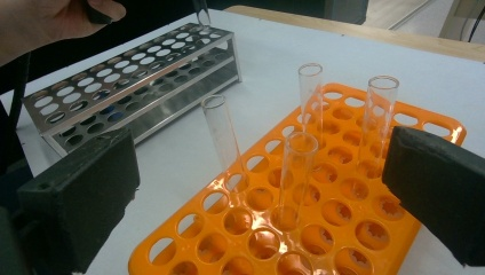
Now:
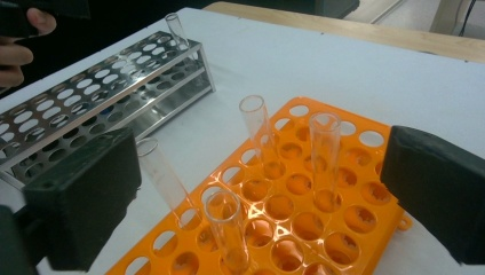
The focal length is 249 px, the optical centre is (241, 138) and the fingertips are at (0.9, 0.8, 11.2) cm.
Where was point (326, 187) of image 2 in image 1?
[369, 158]
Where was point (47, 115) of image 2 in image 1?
[67, 100]
